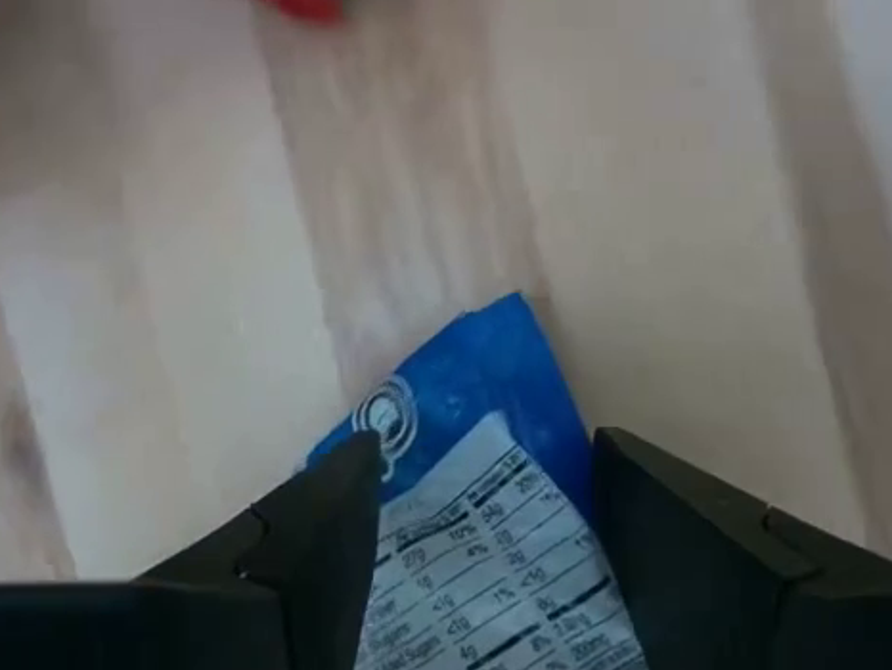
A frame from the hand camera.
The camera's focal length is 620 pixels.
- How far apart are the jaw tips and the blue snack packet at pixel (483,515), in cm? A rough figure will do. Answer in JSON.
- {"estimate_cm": 1}
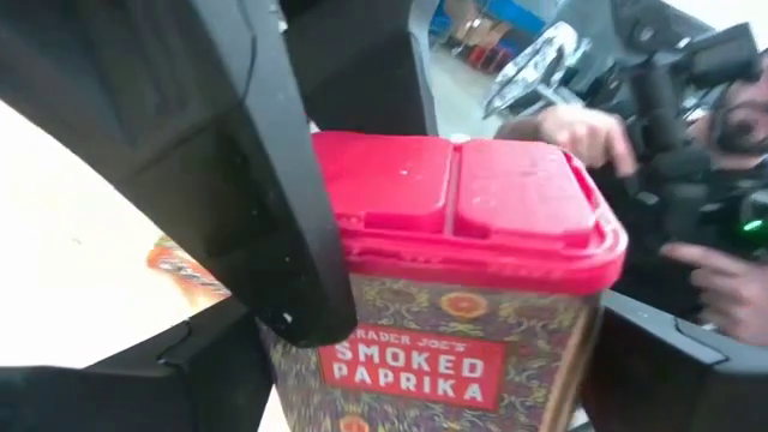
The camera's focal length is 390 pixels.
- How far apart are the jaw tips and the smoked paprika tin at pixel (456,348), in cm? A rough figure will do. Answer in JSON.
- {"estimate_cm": 4}
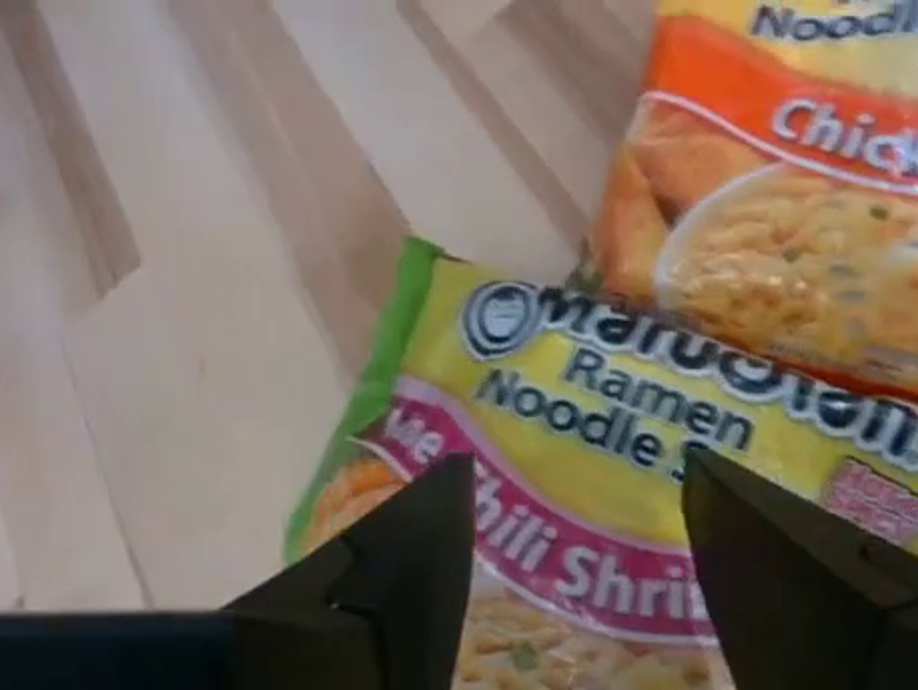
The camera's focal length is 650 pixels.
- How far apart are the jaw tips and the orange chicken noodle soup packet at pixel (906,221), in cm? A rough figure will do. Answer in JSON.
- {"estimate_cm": 8}
